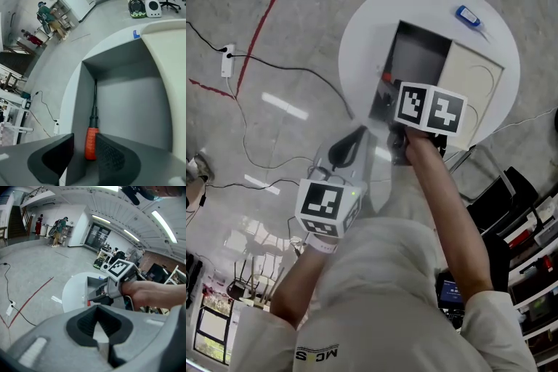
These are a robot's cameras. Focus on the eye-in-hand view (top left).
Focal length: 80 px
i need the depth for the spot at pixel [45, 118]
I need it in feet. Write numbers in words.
four feet
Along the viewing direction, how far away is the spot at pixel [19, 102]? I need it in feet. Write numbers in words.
six feet
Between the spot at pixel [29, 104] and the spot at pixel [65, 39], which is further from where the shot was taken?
the spot at pixel [65, 39]
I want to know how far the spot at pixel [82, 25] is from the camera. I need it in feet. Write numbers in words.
seven feet
